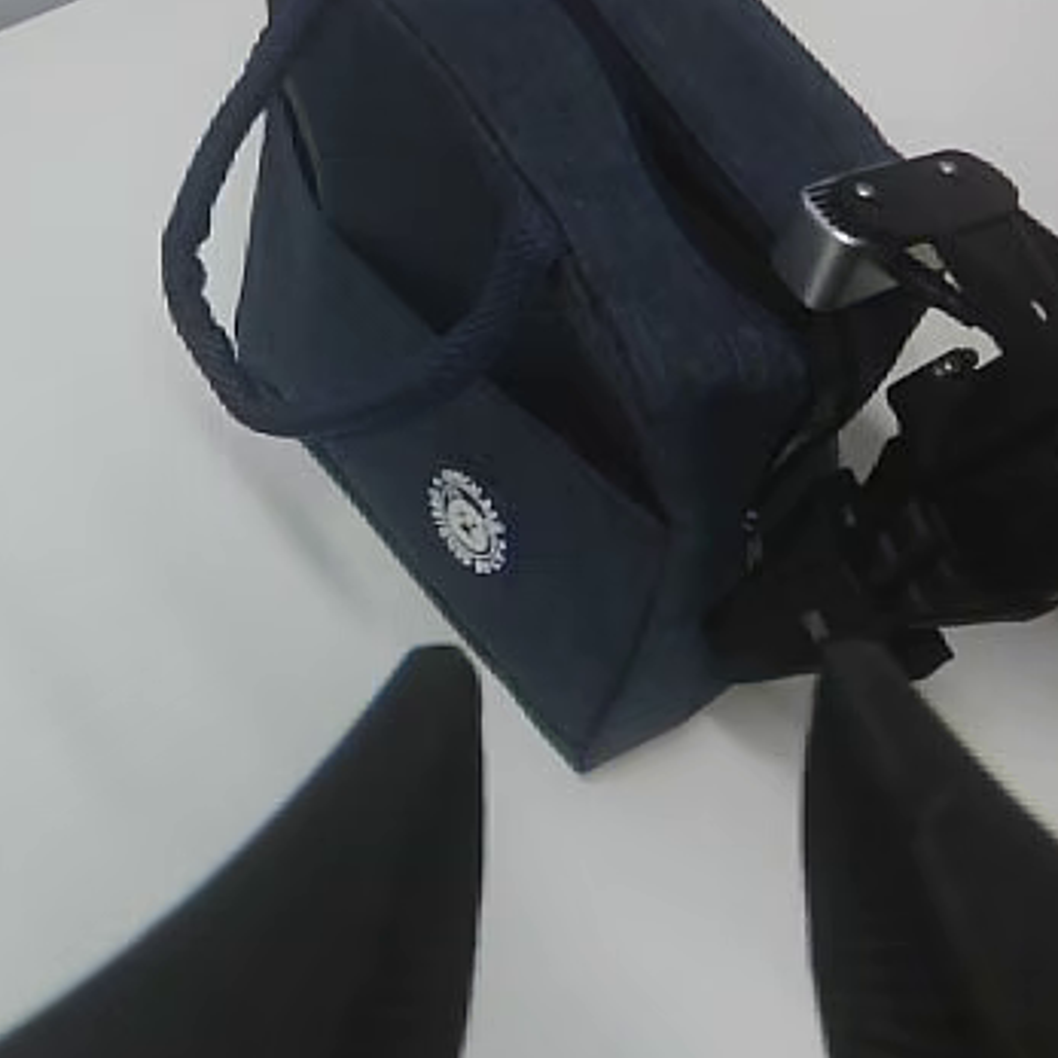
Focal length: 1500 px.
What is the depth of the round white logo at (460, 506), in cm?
45.1
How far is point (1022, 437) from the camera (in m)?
0.363
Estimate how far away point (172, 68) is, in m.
0.685
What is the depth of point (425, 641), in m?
0.500
